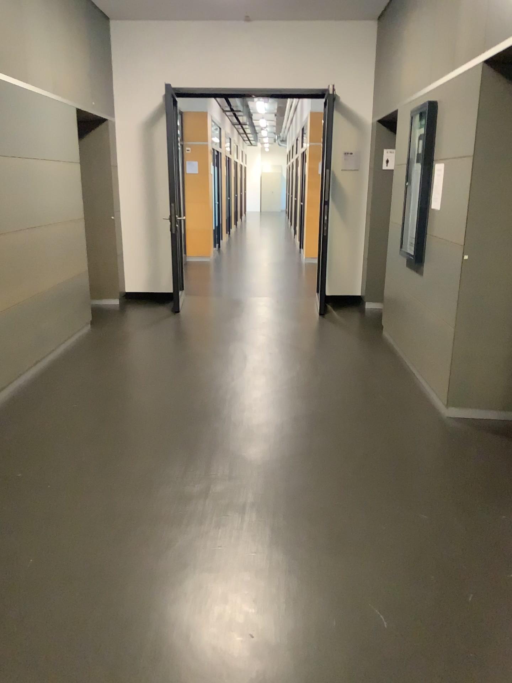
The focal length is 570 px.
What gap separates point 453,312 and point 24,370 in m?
3.05

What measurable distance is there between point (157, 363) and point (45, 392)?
0.94 m

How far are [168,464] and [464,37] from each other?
9.56ft

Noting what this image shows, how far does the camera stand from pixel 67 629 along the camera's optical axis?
1.90 m

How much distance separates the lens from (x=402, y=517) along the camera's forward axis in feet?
8.34

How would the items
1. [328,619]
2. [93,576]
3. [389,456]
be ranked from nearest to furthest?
[328,619] → [93,576] → [389,456]

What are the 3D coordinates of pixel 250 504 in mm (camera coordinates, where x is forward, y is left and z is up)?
(2635, 30, -764)

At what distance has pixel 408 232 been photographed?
4469 mm

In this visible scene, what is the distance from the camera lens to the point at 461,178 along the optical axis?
3369 millimetres

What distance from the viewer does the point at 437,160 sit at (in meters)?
3.84

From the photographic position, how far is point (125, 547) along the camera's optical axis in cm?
232

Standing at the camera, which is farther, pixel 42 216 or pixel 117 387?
pixel 42 216

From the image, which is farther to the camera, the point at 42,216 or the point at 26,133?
the point at 42,216

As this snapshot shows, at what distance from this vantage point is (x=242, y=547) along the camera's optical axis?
233cm

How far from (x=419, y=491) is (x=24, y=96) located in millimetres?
3732

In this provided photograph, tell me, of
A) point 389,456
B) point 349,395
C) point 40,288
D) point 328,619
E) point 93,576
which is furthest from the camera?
point 40,288

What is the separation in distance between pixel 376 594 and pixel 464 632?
0.31 meters

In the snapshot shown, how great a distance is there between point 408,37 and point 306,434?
11.1 ft

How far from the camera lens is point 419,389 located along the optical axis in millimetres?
4078

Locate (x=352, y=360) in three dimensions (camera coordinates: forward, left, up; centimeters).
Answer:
(475, -79, -17)

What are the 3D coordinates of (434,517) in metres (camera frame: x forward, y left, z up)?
(2.54, -0.79, -0.80)

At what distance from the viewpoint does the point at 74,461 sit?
3008 millimetres
